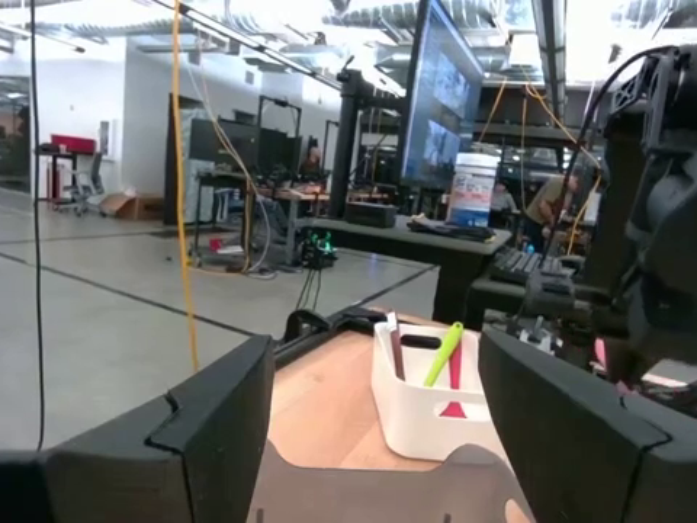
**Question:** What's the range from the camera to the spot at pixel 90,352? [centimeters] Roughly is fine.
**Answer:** Maybe 247 cm.

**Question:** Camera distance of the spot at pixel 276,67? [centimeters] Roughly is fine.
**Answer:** That's 563 cm.

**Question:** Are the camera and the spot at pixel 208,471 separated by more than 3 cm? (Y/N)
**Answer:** Y

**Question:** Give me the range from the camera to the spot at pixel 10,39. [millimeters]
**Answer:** Approximately 5056 mm.

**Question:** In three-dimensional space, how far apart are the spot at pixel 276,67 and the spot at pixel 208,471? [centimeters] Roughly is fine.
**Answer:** They're about 610 cm apart.

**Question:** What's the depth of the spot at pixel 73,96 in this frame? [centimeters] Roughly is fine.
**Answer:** Roughly 577 cm.

